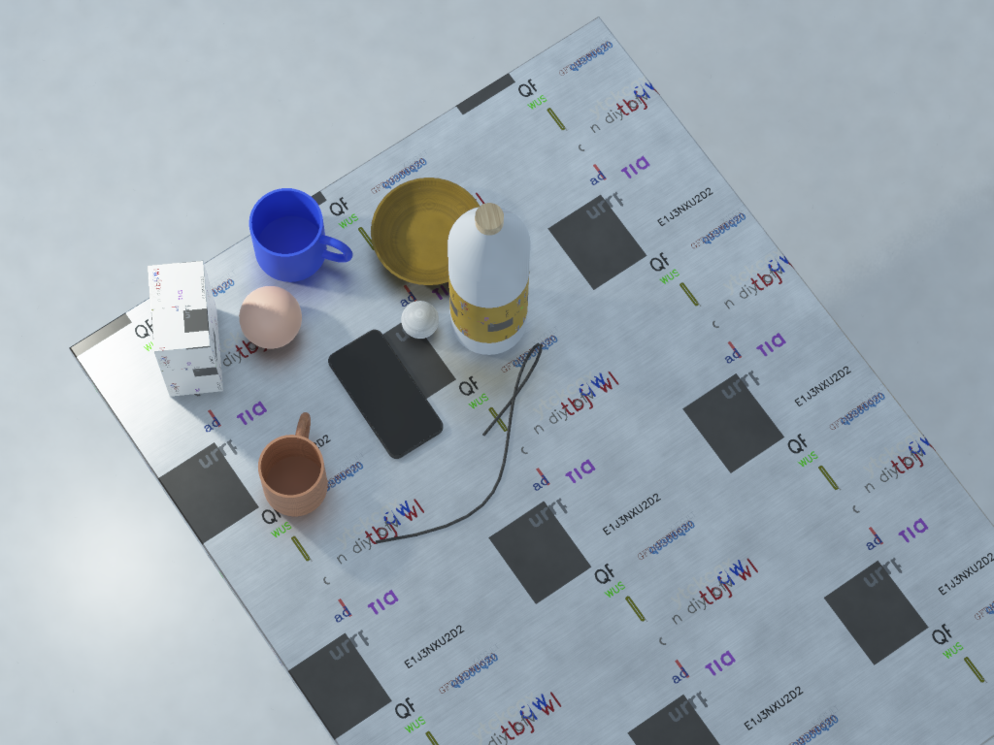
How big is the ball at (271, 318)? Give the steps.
Physical size ≈ 7.0 cm
Edge pixels: (248, 295), (291, 339)
Size in the image = √((291 − 248)² + (339 − 295)²) = 62 px
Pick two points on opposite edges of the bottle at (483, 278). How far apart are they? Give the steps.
Physical size ≈ 8.6 cm
Edge pixels: (448, 278), (528, 278)
Size in the image = 528 − 448 = 80 px
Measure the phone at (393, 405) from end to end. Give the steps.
Physical size ≈ 14.4 cm
Edge pixels: (351, 343), (420, 445)
Size in the image = √((420 − 351)² + (445 − 343)²) = 123 px
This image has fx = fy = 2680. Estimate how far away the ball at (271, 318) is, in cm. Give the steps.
Distance from the camera = focal length × physical size ÷ size in the image = 2680 × 7.0 ÷ 62 = 302.6 cm
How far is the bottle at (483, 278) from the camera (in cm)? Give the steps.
Distance from the camera = focal length × physical size ÷ size in the image = 2680 × 8.6 ÷ 80 = 288.1 cm
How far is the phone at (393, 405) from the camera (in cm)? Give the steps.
Distance from the camera = focal length × physical size ÷ size in the image = 2680 × 14.4 ÷ 123 = 313.8 cm
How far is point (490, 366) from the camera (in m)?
3.053
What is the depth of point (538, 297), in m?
3.080
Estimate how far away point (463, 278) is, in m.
2.853
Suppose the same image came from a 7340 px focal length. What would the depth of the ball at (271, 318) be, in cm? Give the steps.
Distance from the camera = focal length × physical size ÷ size in the image = 7340 × 7.0 ÷ 62 = 828.7 cm
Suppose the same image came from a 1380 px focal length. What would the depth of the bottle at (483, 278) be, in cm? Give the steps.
Distance from the camera = focal length × physical size ÷ size in the image = 1380 × 8.6 ÷ 80 = 148.3 cm
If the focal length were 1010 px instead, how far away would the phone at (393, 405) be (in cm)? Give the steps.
Distance from the camera = focal length × physical size ÷ size in the image = 1010 × 14.4 ÷ 123 = 118.2 cm
